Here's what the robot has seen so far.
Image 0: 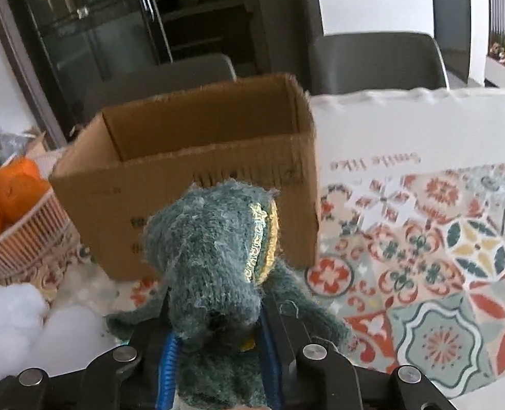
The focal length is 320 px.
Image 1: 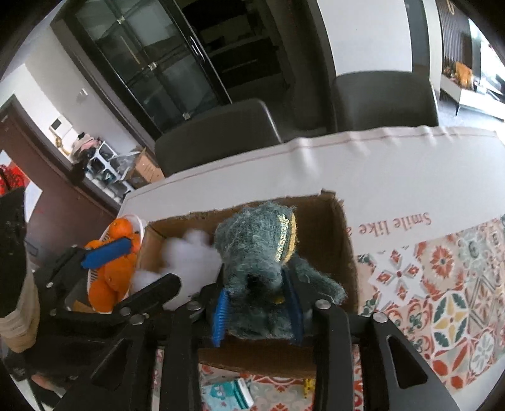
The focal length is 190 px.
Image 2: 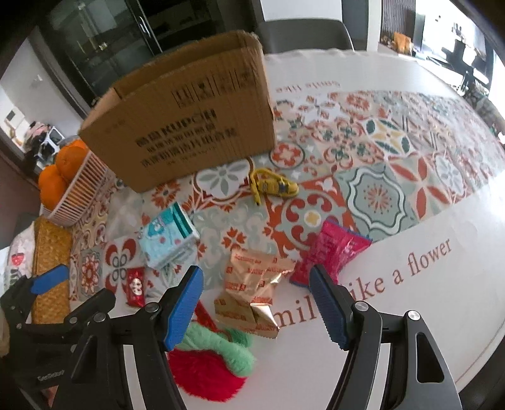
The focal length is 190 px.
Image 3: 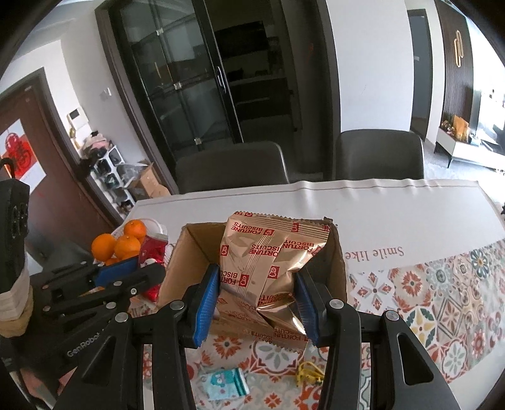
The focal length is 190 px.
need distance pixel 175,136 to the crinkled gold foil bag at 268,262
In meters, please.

1.666

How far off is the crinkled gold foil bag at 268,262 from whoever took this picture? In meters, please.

0.102

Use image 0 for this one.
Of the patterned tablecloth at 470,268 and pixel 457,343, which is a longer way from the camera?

patterned tablecloth at 470,268

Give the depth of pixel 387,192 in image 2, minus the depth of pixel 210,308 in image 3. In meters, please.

0.118

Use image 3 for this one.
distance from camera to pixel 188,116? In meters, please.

1.310

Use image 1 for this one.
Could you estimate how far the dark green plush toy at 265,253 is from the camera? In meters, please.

0.102

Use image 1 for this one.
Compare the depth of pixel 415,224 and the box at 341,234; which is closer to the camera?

box at 341,234

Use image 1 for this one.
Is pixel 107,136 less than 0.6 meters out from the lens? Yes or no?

No

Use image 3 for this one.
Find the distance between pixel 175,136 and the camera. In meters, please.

1.450

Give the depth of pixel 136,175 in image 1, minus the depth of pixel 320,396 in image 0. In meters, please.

1.367

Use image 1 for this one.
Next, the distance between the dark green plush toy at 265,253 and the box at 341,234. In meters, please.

0.088

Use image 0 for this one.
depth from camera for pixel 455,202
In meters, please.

0.350

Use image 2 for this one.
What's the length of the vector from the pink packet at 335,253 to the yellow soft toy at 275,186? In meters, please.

0.098

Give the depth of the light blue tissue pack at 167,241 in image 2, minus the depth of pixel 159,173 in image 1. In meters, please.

-1.402

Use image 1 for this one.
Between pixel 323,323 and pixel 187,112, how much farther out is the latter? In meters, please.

1.196

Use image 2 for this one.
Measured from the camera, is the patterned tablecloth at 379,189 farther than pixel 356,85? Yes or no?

No

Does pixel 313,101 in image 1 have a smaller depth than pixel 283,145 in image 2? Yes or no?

No

